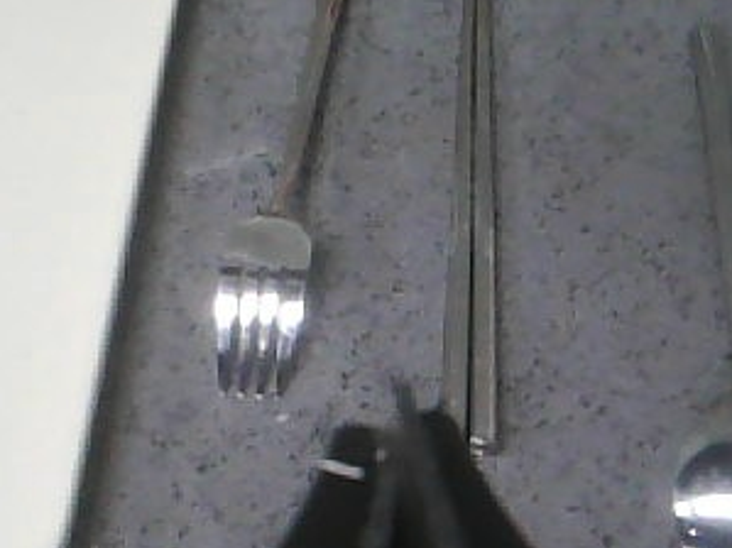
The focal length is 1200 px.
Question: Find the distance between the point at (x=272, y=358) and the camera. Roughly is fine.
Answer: 32 centimeters.

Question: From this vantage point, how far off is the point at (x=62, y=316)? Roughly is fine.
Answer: 33 centimeters.

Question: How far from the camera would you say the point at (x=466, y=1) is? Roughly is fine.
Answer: 39 centimeters.

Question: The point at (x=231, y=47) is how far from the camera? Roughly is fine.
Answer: 39 centimeters.

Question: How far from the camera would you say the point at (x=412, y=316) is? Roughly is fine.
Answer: 32 centimeters.

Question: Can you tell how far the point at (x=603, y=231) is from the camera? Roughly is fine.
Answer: 33 centimeters.

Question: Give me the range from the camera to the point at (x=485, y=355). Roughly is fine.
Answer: 31 centimeters.

